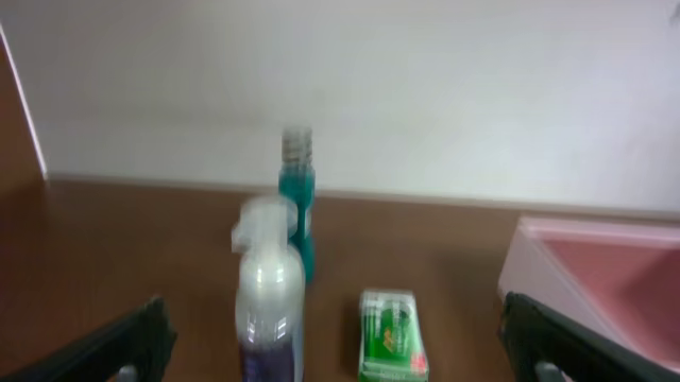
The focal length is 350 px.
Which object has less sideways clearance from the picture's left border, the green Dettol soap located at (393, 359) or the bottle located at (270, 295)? The bottle
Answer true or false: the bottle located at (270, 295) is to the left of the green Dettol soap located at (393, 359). True
